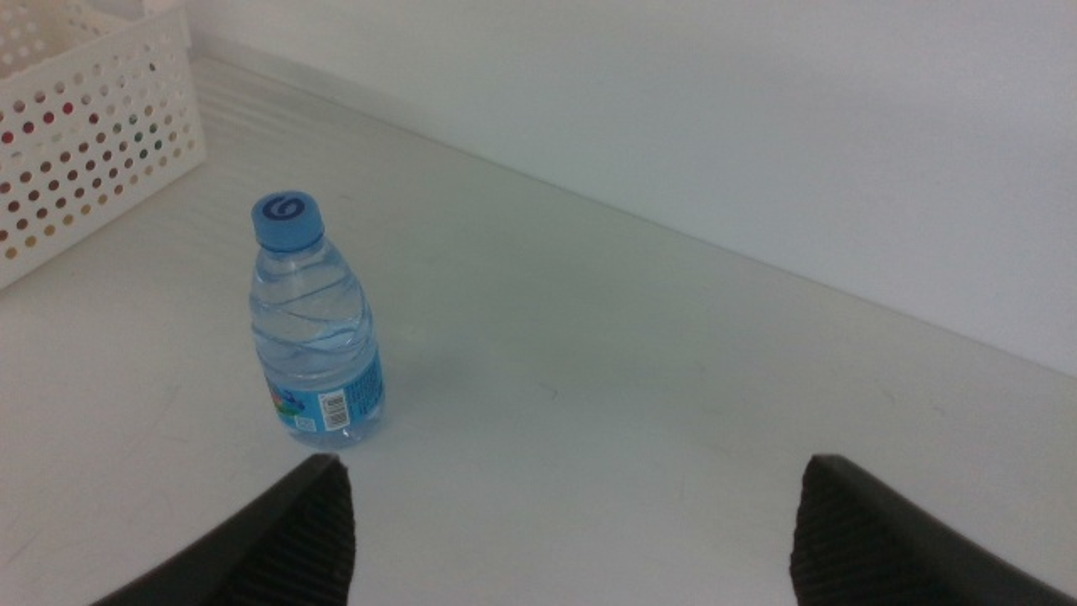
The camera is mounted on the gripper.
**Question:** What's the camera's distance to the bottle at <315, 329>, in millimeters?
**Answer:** about 396 mm

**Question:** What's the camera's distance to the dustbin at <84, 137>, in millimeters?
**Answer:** about 548 mm

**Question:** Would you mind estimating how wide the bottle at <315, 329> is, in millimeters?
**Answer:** about 61 mm

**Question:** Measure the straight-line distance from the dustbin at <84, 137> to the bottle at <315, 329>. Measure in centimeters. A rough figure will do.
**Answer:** about 29 cm

